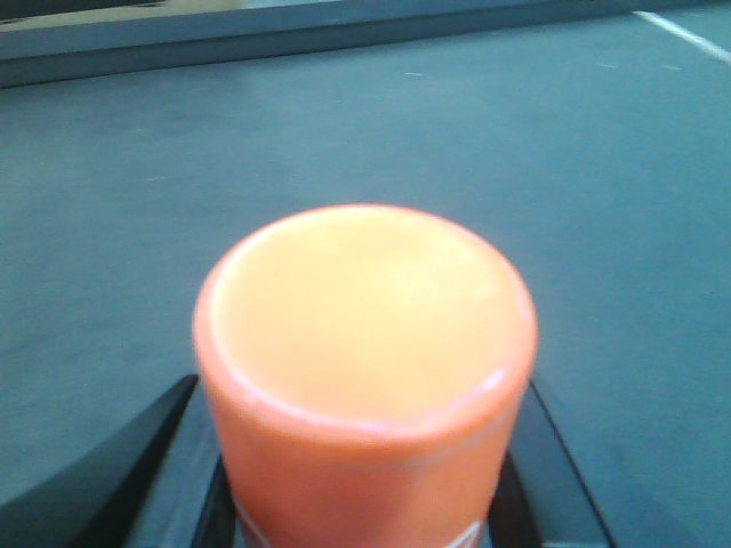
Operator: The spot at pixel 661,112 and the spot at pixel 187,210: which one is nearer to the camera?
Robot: the spot at pixel 187,210
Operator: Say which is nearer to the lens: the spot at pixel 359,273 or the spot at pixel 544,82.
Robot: the spot at pixel 359,273
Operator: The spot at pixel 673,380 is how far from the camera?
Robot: 44.2 cm
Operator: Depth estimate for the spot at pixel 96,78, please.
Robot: 83.6 cm
